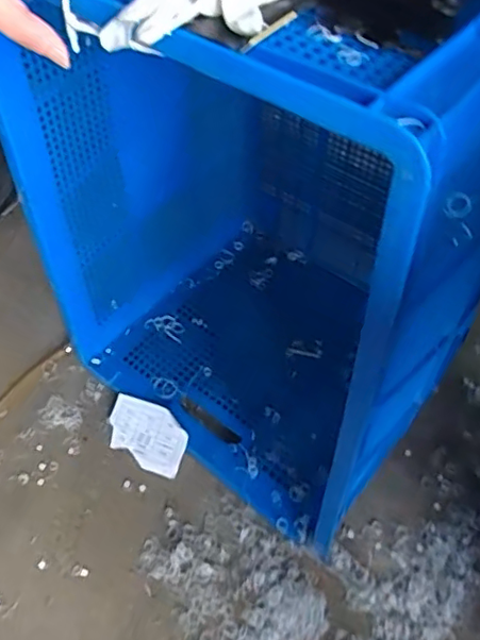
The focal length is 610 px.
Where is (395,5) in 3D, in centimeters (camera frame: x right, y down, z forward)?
(12.4, -25.1, 45.4)

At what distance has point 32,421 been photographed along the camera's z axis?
1.12 meters

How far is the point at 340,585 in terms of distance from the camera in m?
0.95

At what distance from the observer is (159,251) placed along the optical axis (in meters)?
1.19

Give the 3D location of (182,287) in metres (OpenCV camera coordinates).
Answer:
(-0.121, -0.073, 1.277)

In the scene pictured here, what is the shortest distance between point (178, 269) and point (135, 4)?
2.660 feet

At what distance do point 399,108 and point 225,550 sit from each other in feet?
2.55

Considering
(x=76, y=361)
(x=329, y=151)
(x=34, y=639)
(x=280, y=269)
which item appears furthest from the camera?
(x=280, y=269)

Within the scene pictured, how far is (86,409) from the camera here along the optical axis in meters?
1.13

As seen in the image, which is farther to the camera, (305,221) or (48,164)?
(305,221)

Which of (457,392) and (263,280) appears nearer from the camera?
(457,392)

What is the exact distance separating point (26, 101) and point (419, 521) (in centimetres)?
85.2

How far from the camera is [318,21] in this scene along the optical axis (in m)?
0.49

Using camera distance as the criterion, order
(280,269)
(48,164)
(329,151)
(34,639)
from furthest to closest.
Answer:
1. (280,269)
2. (329,151)
3. (34,639)
4. (48,164)

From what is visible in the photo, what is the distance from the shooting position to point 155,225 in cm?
116.1

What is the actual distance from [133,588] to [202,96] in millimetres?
786

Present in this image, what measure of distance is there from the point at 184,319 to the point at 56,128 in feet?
1.65

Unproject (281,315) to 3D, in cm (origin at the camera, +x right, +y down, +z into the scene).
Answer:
(8.3, -1.5, 123.7)

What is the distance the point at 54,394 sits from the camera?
1145 mm

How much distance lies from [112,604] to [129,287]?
529mm

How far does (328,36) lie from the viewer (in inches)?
19.17

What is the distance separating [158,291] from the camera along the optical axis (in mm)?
1222
